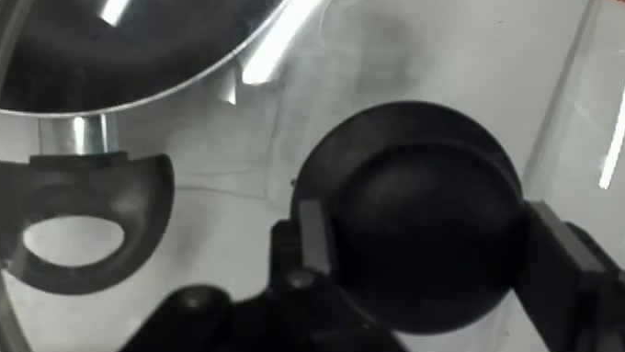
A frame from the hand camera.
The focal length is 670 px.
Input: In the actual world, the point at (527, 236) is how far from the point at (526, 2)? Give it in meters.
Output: 0.238 meters
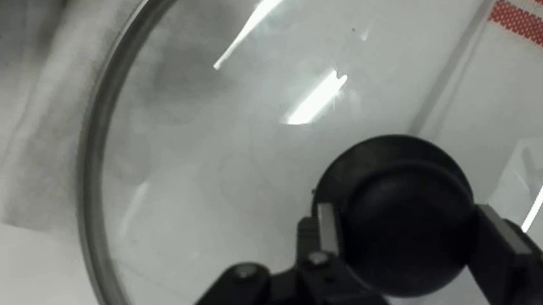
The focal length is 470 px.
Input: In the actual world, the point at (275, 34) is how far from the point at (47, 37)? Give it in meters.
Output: 0.090 meters
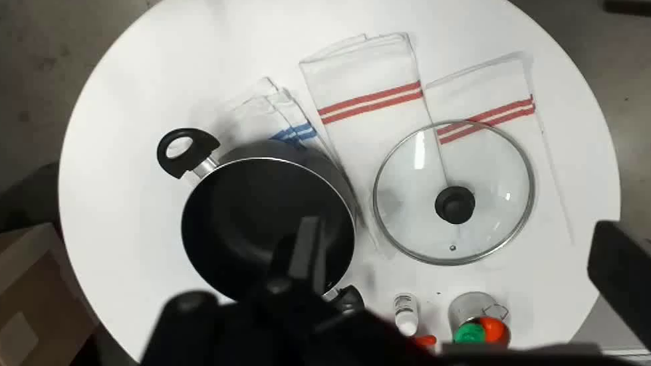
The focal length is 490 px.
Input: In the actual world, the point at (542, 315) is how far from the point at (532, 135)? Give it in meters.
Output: 0.342 meters
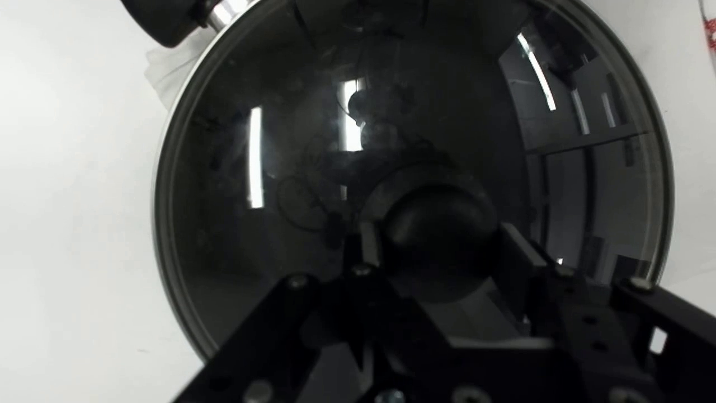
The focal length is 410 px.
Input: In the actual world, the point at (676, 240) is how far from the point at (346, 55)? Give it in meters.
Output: 0.311 meters
